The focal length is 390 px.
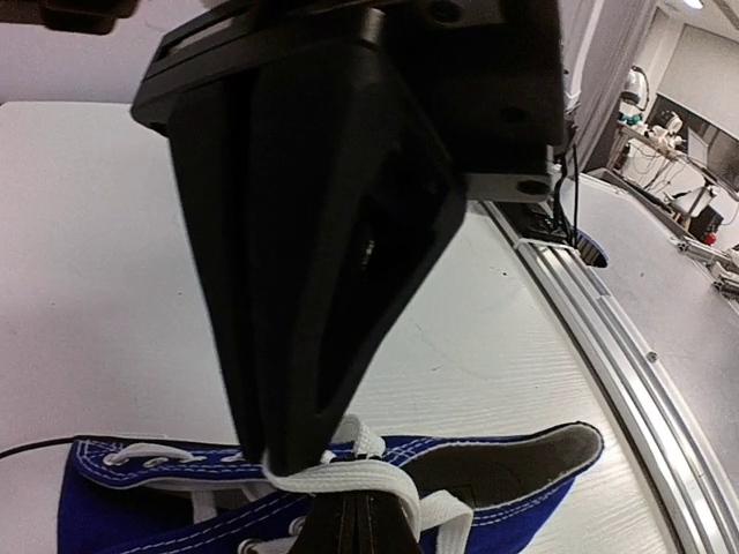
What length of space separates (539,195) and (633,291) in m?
0.416

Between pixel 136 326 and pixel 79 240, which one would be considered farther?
pixel 79 240

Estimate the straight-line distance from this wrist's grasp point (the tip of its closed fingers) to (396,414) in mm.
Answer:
123

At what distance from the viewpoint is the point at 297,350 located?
0.067 meters

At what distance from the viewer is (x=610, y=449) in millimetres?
220

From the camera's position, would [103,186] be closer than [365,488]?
No

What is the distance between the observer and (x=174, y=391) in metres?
0.183

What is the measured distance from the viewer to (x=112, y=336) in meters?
0.195

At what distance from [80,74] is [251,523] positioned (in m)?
0.648

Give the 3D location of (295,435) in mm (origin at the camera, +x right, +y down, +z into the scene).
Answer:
(-13, 33, 72)

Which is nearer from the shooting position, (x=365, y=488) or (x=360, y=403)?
(x=365, y=488)

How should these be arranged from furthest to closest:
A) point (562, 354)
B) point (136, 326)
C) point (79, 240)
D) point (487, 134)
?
point (562, 354) → point (79, 240) → point (136, 326) → point (487, 134)

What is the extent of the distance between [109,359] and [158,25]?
1.617 feet

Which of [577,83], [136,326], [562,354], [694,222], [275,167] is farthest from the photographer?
[694,222]

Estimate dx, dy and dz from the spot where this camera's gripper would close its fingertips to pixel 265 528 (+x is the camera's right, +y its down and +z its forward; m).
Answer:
(-0.028, 0.023, 0.002)

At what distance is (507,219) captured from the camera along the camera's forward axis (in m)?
0.436

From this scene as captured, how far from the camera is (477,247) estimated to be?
0.384 meters

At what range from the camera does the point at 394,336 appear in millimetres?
259

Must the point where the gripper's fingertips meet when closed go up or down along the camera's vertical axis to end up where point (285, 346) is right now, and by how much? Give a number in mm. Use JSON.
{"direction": "up", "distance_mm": 39}

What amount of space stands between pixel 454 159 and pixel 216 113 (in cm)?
5.5

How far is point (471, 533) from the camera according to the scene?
0.108 metres

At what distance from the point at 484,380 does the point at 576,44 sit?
34.0cm

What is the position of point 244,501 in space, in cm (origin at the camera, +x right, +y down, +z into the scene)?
(-3.6, 7.2, 10.4)

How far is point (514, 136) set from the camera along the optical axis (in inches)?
3.15

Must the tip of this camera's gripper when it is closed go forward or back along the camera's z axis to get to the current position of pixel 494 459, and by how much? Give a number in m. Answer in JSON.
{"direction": "forward", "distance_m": 0.036}

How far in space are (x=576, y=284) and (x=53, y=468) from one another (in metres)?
0.441

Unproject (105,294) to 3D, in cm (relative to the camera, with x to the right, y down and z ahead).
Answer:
(-16.2, 1.6, 21.5)
